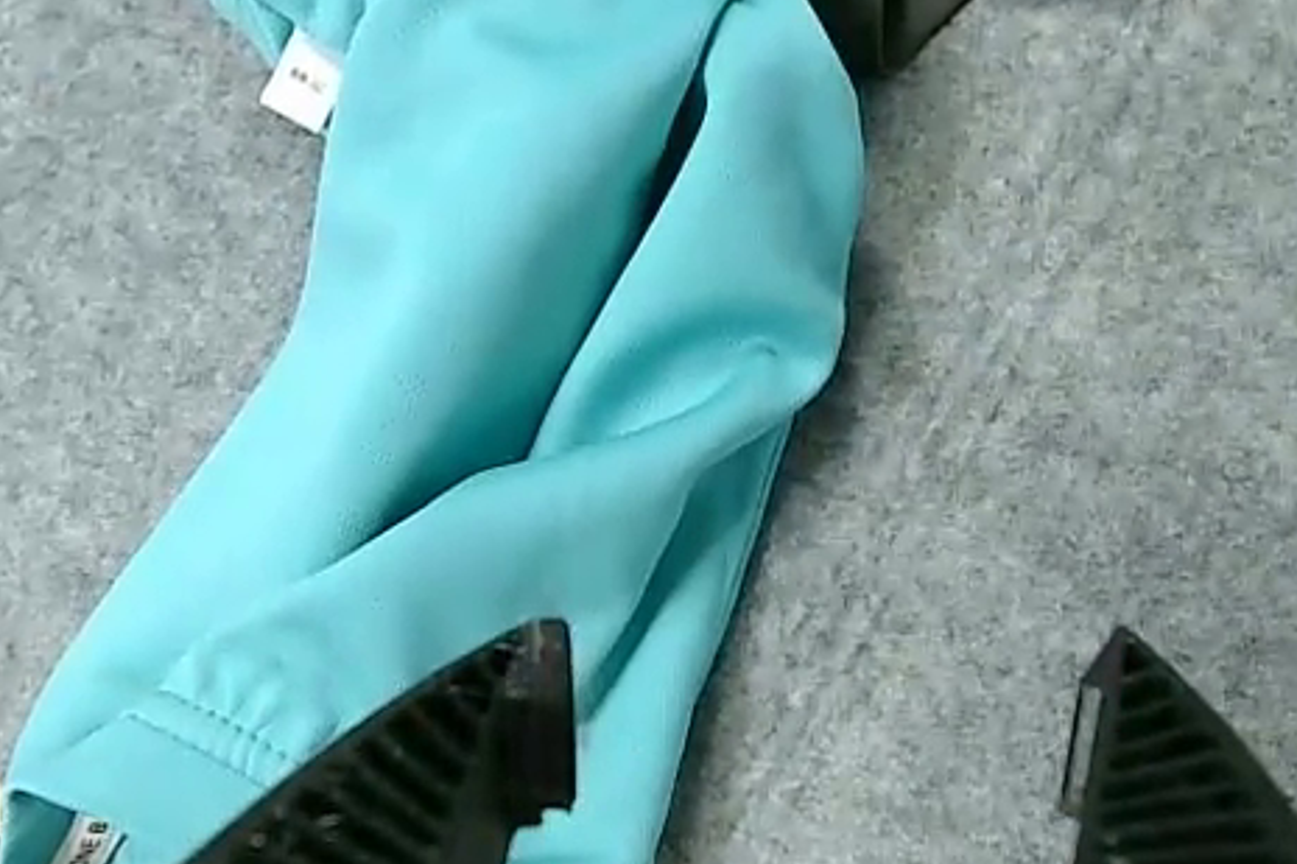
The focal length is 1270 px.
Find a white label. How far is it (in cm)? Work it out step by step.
Location: (300, 93)
Edges: (288, 118), (323, 48)
Size in pixels = sqrt((323 - 288)**2 + (118 - 48)**2) = 78 px
Actual size ~ 1.5 cm
Distance = focal length * actual size / size in pixels = 1270 * 1.5 / 78 = 24.4 cm
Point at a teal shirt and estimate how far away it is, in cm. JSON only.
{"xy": [568, 325], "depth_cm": 23.1}
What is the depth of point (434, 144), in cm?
22.2
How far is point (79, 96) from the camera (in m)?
0.314
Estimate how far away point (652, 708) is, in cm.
24.6
